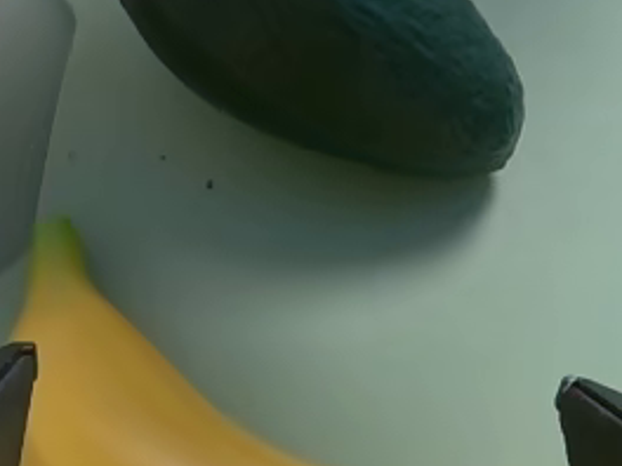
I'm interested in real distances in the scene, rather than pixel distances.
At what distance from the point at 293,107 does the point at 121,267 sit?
0.052 m

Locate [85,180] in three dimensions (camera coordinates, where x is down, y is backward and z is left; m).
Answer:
(-0.012, -0.215, 0.052)

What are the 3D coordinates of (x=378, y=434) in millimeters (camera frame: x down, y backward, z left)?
(42, -192, -14)

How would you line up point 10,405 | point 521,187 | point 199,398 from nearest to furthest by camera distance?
point 10,405 < point 199,398 < point 521,187

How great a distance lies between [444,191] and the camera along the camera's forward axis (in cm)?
21.6

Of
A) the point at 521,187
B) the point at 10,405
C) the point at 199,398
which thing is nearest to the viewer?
the point at 10,405

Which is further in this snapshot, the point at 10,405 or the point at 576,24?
the point at 576,24

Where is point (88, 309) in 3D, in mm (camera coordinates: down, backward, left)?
(15, -180, 44)

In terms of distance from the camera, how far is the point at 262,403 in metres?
0.194

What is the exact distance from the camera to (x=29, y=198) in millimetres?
213

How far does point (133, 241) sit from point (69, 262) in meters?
0.022

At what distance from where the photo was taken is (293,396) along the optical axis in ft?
0.640

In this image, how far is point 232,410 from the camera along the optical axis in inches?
7.61

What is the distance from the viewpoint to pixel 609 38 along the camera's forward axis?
232 mm

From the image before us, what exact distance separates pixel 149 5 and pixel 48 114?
43 mm

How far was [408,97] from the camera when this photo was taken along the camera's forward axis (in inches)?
7.42

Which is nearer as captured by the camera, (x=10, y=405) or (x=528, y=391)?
(x=10, y=405)

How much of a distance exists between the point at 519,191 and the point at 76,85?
10.7cm

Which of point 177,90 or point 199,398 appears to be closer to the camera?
point 199,398

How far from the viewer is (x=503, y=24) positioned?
0.235 metres

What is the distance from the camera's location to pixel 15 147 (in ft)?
0.718

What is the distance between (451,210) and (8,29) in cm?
11.7

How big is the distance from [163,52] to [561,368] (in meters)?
0.108
